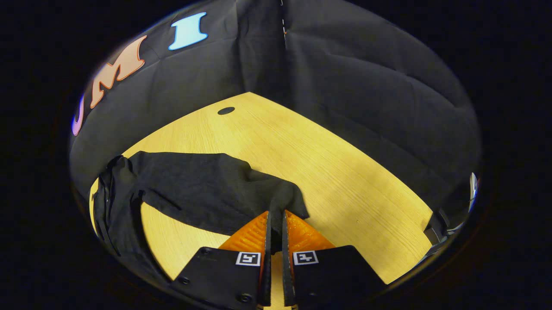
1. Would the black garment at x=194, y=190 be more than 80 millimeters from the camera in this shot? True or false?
True.
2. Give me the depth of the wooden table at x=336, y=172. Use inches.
About 7.3 inches.
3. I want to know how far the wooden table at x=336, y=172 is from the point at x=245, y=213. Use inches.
About 5.3 inches.
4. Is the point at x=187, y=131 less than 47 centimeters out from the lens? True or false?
True.
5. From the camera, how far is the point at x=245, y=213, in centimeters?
About 15.4 centimeters.
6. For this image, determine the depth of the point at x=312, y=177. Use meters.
About 0.183 meters.
